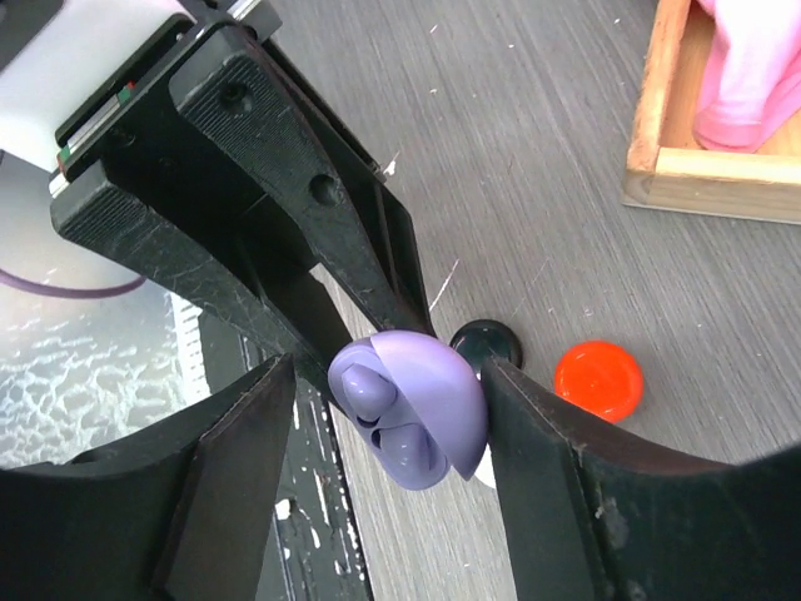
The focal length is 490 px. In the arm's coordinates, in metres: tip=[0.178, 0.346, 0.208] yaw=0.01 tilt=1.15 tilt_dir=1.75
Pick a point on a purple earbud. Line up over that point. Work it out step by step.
Purple earbud: pixel (407, 391)
Where the gripper would land: (386, 365)
Gap right in the image ≈ 0.014 m
Gap up in the image ≈ -0.009 m
Image right, in the arm's axes = (cos(yaw), sin(yaw)) = (cos(0.01), sin(0.01)) = (1.000, 0.010)
Image up, in the arm's axes = (-sin(yaw), cos(yaw)) = (-0.010, 1.000)
Move = gap right × image right + gap up × image up = 0.014 × (1.000, 0.010) + (-0.009) × (-0.010, 1.000) = (0.014, -0.009) m
Goal = tip + move = (0.178, 0.346) + (0.014, -0.009) = (0.192, 0.337) m
Length of the move = √(0.014² + (-0.009)²) = 0.017 m
Lined up before the move (within 0.02 m)? 0.017 < 0.02, so yes
